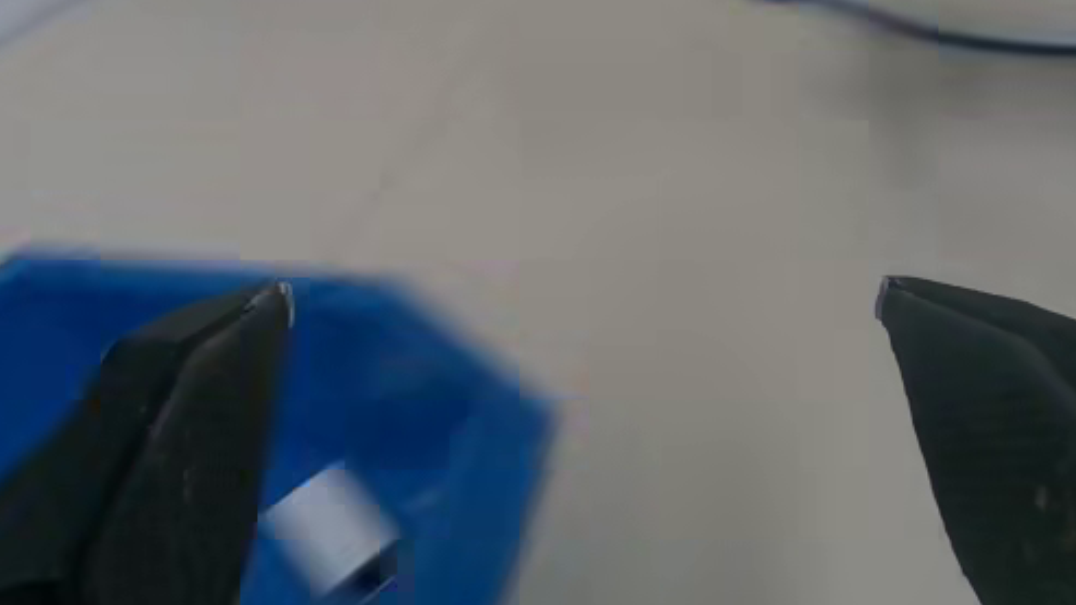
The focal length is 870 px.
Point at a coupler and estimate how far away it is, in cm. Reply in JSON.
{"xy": [335, 525], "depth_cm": 24.3}
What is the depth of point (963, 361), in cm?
8.4
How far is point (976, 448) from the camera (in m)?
0.08
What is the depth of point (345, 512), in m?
0.25
